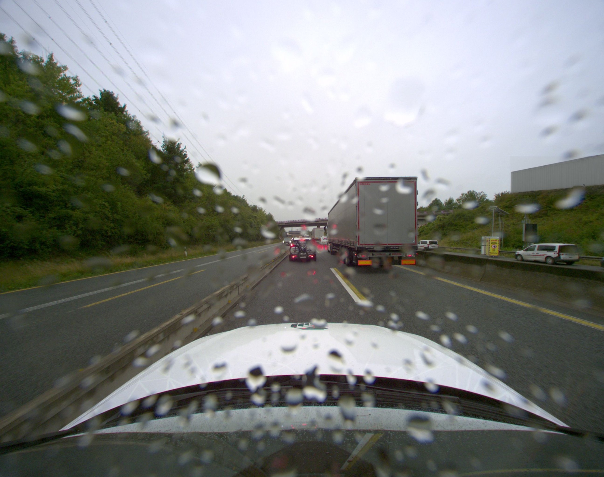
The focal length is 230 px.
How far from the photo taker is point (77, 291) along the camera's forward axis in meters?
6.67

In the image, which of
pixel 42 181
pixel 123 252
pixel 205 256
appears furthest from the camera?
pixel 205 256

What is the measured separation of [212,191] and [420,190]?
3751 cm

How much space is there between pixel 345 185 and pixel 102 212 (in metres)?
15.2

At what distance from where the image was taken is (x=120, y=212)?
49.7ft

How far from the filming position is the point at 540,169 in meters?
71.3

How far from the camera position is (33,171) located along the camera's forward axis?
10279mm

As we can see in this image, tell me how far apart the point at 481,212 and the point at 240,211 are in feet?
180

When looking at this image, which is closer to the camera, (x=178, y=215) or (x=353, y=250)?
(x=353, y=250)

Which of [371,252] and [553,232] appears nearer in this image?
[371,252]

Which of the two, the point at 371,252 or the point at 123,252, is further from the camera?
the point at 123,252

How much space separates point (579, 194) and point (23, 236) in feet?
178

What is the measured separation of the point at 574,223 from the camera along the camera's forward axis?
1070 inches

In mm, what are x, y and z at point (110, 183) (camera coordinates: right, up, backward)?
(-14351, 3883, -16598)

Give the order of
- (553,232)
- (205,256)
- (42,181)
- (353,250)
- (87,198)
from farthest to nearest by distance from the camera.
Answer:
(553,232)
(205,256)
(87,198)
(42,181)
(353,250)

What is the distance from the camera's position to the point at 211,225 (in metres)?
30.7

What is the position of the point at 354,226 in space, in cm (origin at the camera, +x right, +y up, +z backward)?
(200, 42, -932)

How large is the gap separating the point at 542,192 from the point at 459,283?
47995mm

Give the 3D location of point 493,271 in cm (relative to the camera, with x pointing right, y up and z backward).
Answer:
(614, -113, -741)

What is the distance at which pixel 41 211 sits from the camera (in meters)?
10.8

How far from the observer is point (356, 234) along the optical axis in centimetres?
923

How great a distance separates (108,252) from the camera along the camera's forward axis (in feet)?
47.7

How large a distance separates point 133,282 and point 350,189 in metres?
8.74
